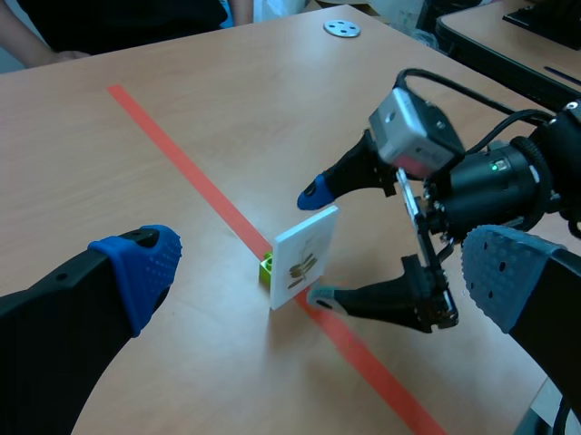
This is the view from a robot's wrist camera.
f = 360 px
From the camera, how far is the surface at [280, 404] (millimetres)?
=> approx. 265 mm
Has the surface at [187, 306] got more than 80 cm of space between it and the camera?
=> no
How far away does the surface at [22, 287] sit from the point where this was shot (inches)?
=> approx. 11.7 in
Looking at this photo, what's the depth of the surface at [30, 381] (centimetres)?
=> approx. 6.4 cm
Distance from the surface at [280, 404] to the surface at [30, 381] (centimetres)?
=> approx. 23.1 cm
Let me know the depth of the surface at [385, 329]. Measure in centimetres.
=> approx. 31.4 cm
